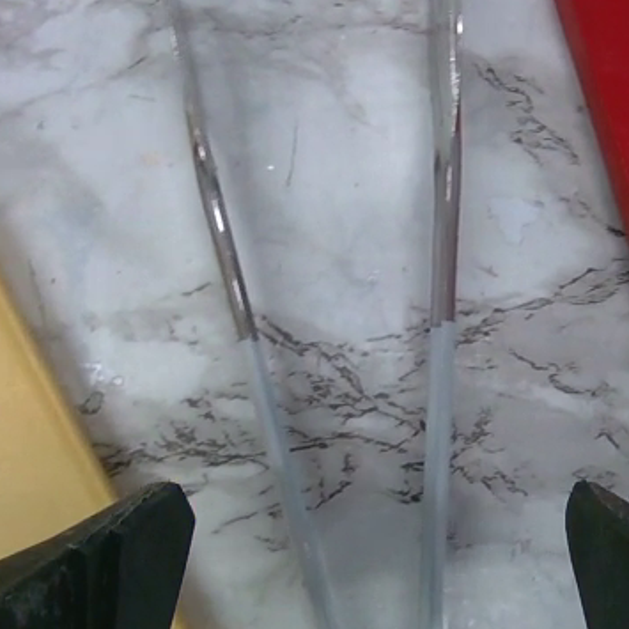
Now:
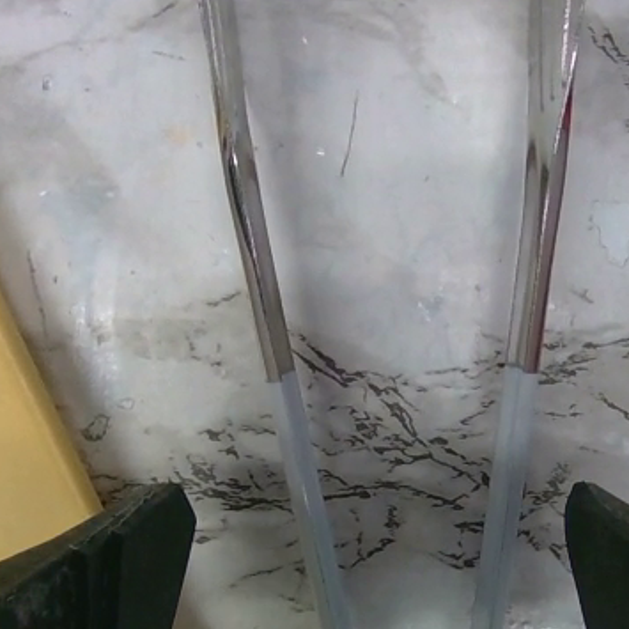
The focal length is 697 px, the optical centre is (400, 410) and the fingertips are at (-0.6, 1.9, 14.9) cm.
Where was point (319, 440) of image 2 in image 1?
[283, 401]
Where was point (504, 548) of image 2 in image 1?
[445, 488]
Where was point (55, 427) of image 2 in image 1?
[58, 403]
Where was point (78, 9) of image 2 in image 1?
[67, 64]
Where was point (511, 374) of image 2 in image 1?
[436, 341]
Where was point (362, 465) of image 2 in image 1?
[319, 420]
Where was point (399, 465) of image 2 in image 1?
[350, 418]
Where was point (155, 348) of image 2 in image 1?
[140, 332]
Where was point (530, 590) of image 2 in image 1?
[469, 518]
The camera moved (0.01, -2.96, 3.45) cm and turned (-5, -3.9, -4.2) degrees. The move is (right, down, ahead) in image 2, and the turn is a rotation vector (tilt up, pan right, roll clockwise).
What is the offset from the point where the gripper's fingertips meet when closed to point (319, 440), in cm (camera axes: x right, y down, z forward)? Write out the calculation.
Match in image 1: (283, 401)
Lens distortion: small
Corrected for the turn = (283, 401) rotated by (5, 3.9, 4.2) degrees = (334, 334)
Disparity in y = 334 - 440 = -106 px
Pixels from centre = 334 - 410 = -76 px
Depth = (focal length * move down - pixels from centre * move ahead) / disparity = (697 * (-2.96) - (-76) * 3.45) / (-106) = (-2063.12 - (-262.2)) / (-106) = -1800.92 / (-106) = 17.0 cm
Right of the camera = (x - centre x) * depth / focal length = (319 - 400) * 17.0 / 697 = -2.0 cm
Down from the camera = (y - centre y) * depth / focal length = (440 - 410) * 17.0 / 697 = 0.7 cm
Offset = (right, down, depth) - fingertips = (-2.0, 0.7, 17.0) - (-0.6, 1.9, 14.9) = (-1.4, -1.2, 2.1) cm
If I closed now, would that point be between the fingertips? no
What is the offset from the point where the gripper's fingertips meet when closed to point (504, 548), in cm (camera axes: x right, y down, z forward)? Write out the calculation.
Match in image 1: (445, 488)
Lens distortion: small
Corrected for the turn = (445, 488) rotated by (5, 3.9, 4.2) degrees = (489, 432)
Disparity in y = 432 - 548 = -116 px
Pixels from centre = 432 - 410 = 22 px
Depth = (focal length * move down - pixels from centre * move ahead) / disparity = (697 * (-2.96) - 22 * 3.45) / (-116) = (-2063.12 - 75.9) / (-116) = -2139.02 / (-116) = 18.4 cm
Right of the camera = (x - centre x) * depth / focal length = (504 - 400) * 18.4 / 697 = 2.7 cm
Down from the camera = (y - centre y) * depth / focal length = (548 - 410) * 18.4 / 697 = 3.6 cm
Offset = (right, down, depth) - fingertips = (2.7, 3.6, 18.4) - (-0.6, 1.9, 14.9) = (3.3, 1.7, 3.5) cm
If I closed now, would that point be between the fingertips? no
